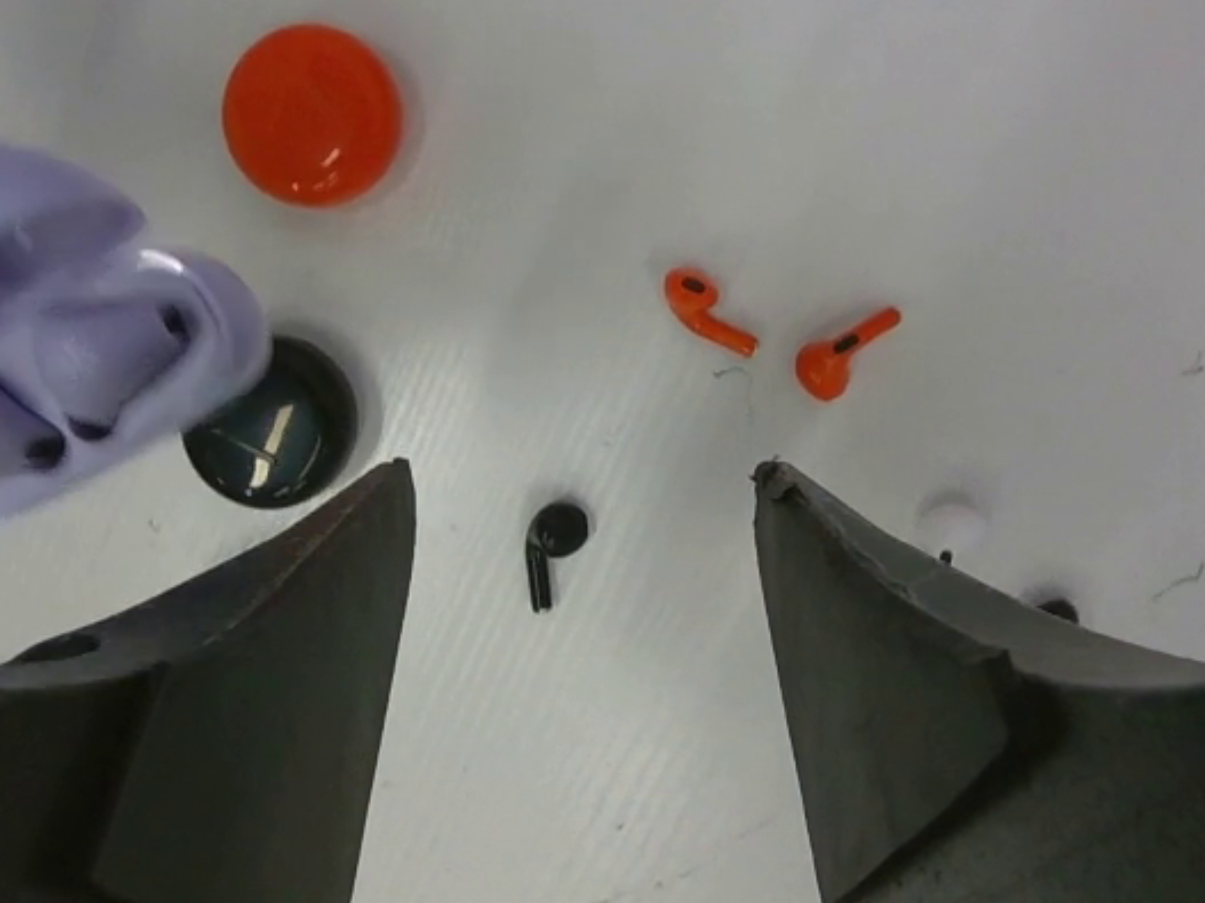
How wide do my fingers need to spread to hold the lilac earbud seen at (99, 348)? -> The lilac earbud seen at (99, 348): about 1.5 cm.
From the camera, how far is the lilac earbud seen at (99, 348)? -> Its depth is about 10.1 cm.
